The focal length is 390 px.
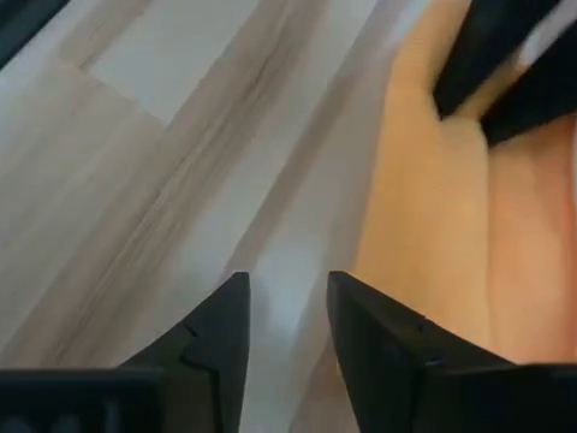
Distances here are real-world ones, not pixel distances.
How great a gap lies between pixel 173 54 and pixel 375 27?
0.094m

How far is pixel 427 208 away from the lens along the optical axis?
155 millimetres

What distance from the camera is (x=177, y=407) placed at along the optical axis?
37 millimetres

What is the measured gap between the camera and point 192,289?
121mm

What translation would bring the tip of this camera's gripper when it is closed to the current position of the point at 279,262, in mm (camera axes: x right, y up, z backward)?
(-3, 3, -25)

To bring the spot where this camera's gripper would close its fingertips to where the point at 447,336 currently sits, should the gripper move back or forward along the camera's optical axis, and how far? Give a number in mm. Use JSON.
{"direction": "back", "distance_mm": 39}

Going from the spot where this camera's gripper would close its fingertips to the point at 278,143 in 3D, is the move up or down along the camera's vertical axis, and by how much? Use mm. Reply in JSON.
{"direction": "up", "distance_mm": 46}

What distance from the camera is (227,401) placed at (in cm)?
6.6

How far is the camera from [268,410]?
120mm

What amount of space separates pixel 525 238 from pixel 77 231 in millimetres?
175

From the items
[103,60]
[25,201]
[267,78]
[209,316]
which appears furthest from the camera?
[267,78]

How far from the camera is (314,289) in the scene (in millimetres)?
137

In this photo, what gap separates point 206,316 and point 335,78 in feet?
0.406

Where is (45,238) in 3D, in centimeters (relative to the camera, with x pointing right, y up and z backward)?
(-7.3, -0.7, -10.9)

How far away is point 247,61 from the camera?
15.1 centimetres

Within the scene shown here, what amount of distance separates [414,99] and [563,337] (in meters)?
0.113

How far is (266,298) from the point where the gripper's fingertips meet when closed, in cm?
2.3

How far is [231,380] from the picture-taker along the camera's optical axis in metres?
0.069

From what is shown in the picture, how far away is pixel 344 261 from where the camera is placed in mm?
144

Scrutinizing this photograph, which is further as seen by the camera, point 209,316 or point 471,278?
point 471,278

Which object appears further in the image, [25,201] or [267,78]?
[267,78]

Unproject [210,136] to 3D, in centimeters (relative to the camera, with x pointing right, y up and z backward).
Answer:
(-2.8, 2.9, -13.7)

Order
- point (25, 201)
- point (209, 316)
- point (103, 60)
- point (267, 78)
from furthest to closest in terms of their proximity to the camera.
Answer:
point (267, 78) → point (103, 60) → point (25, 201) → point (209, 316)

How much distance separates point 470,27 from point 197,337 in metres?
0.156

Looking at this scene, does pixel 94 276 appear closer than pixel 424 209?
Yes

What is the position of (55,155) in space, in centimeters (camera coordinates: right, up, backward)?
(-7.3, 1.9, -11.6)

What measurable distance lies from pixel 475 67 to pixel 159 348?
15.5cm
